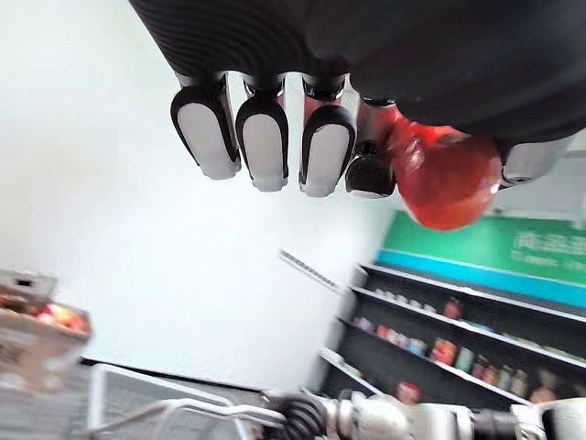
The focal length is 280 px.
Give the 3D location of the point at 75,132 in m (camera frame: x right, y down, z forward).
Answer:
(-1.118, -0.476, 1.375)

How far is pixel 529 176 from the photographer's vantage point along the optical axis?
0.330ft

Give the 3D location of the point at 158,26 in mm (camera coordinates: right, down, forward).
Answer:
(-33, -47, 65)

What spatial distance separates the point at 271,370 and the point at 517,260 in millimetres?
2212

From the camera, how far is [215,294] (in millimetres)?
2017

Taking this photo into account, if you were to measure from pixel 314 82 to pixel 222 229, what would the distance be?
6.385ft

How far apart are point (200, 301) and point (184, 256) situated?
0.358 m

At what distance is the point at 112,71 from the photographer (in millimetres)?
1422

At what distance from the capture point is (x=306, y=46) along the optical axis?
69 mm

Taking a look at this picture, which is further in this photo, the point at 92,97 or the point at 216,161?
the point at 92,97

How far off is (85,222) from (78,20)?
3.202ft

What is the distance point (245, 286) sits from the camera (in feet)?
7.063

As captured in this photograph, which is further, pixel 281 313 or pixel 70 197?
pixel 281 313

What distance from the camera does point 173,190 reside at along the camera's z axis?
1.715 meters

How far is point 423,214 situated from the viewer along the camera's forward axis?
11.4cm

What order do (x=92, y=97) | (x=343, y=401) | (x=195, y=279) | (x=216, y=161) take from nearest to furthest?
(x=216, y=161) → (x=343, y=401) → (x=92, y=97) → (x=195, y=279)

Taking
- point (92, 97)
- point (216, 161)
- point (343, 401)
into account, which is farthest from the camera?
point (92, 97)

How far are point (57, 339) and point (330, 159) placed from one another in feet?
4.454

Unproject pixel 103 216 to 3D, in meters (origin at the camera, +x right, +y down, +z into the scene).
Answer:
(-1.083, -0.064, 1.521)

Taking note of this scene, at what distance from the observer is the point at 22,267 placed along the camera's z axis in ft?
4.411

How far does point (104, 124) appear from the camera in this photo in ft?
4.737

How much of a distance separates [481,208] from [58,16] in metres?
1.916
